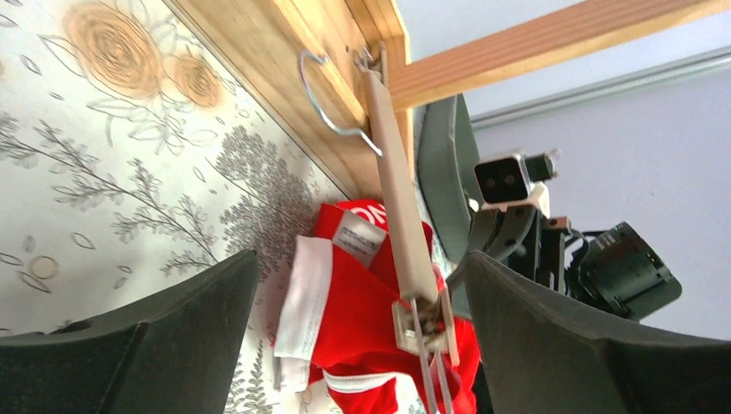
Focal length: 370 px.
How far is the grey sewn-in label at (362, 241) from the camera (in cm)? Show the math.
Real size ≈ 3.1 cm
Edge pixels: (337, 227), (377, 250)
Size in pixels = √((377 − 337)² + (250 − 227)²) = 46 px
Distance from the camera = focal length × real size ÷ size in pixels = 370 × 3.1 ÷ 46 = 24.9 cm
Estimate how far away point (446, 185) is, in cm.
53.5
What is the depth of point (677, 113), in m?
0.747
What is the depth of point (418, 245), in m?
0.209
